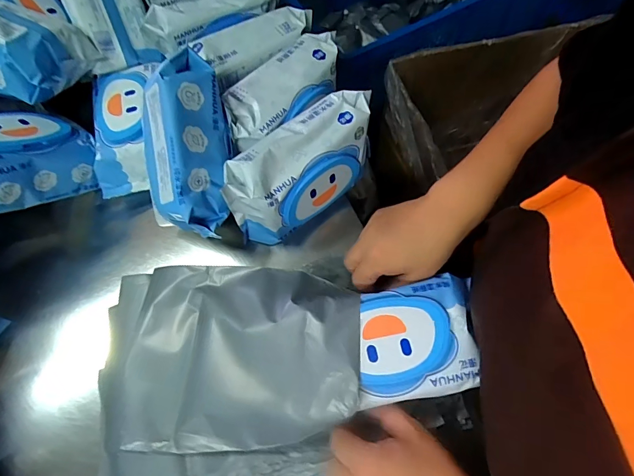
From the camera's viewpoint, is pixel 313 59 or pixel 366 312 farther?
pixel 313 59

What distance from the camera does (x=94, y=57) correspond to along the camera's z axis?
480mm

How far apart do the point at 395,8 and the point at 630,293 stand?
1.396 metres

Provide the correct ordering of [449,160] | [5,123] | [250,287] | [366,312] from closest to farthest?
[366,312], [250,287], [5,123], [449,160]

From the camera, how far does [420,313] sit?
328mm

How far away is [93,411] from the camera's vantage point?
1.299 feet

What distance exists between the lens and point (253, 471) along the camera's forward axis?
1.132ft

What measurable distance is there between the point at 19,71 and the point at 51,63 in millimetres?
35

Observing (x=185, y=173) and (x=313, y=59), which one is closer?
(x=185, y=173)

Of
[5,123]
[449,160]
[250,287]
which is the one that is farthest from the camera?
[449,160]

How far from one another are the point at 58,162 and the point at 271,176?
0.876 ft

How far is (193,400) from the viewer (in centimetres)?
35.1

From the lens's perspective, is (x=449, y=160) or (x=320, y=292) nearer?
(x=320, y=292)

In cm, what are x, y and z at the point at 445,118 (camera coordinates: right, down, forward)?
(33.2, -30.9, 96.0)

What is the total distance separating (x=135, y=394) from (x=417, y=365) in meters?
0.277

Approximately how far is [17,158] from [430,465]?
0.502 m

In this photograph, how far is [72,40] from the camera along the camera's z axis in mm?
461

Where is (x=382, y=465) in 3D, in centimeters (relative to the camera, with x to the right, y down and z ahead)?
(5.0, 17.3, 28.3)

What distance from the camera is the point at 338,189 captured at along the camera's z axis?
44.6 centimetres

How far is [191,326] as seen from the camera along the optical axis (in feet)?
1.241

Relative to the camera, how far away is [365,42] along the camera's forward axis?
46.02 inches

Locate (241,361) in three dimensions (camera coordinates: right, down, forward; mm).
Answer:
(-70, 115, 345)

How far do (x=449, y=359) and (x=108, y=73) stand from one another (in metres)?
0.535
